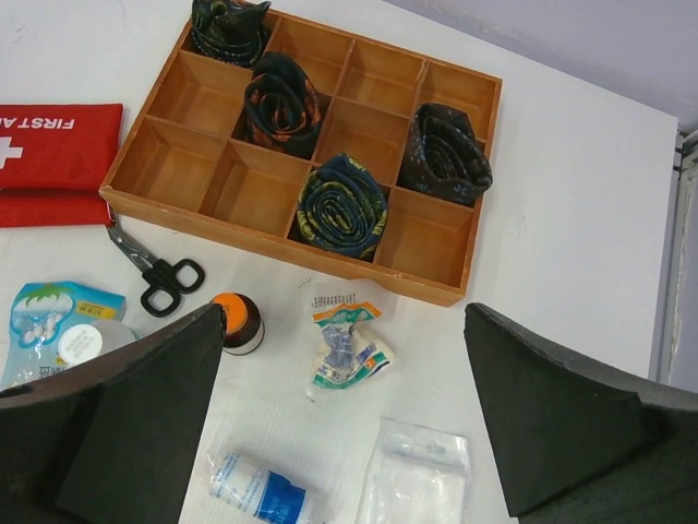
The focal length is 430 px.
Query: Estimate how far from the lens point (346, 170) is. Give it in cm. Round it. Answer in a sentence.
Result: Point (346, 170) sits 40 cm from the camera.
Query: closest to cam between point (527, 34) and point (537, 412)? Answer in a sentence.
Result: From the camera's viewpoint, the closer of point (527, 34) and point (537, 412) is point (537, 412).
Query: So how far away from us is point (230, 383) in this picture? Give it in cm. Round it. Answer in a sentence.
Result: Point (230, 383) sits 38 cm from the camera.
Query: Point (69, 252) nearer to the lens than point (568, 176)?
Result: yes
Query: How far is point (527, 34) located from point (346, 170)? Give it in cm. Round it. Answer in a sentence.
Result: A straight line from point (527, 34) to point (346, 170) would be 34 cm long.
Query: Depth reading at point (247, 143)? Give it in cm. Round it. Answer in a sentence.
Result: In this image, the depth of point (247, 143) is roughly 41 cm.
